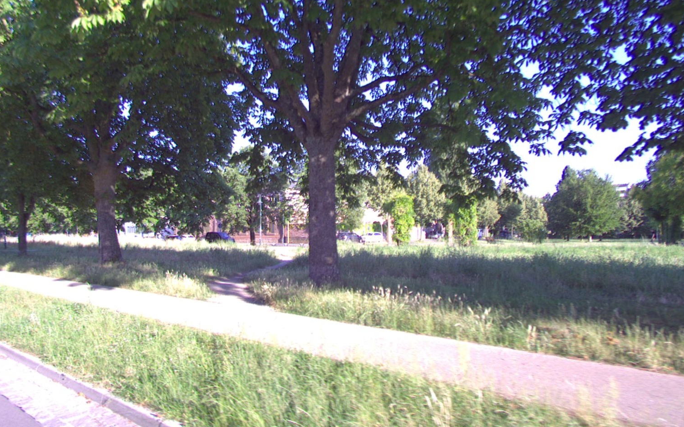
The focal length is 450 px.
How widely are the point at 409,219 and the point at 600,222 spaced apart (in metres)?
54.5

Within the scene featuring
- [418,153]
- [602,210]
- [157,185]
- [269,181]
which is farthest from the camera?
[602,210]

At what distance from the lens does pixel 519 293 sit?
23.9 feet

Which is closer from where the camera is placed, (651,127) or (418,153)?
(651,127)

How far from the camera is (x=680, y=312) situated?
5899 millimetres

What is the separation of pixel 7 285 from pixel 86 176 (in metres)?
8.63

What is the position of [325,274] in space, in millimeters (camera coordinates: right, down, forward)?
(-371, 1239, 9500)

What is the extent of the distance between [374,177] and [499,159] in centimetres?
398

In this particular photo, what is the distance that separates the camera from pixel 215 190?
61.5 ft

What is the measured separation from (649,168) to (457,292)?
3132 centimetres

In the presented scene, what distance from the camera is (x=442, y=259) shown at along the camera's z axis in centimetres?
1327

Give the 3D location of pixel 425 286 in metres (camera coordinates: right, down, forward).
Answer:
(1.43, 1.25, 8.01)

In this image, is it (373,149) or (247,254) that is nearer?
(373,149)

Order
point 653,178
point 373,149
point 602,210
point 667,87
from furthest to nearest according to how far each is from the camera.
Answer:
point 602,210 → point 653,178 → point 373,149 → point 667,87

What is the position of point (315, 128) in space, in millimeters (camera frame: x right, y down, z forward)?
(-591, -1804, 9915)

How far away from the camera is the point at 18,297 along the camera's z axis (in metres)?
7.73

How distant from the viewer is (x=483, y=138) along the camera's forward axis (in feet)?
39.3

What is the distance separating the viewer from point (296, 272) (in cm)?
1006

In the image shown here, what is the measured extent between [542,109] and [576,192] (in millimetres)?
70445

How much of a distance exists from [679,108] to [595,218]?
73.2 m

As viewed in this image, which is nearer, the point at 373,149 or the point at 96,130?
the point at 373,149

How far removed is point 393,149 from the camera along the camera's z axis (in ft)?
45.3

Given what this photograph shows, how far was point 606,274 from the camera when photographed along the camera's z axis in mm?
10640
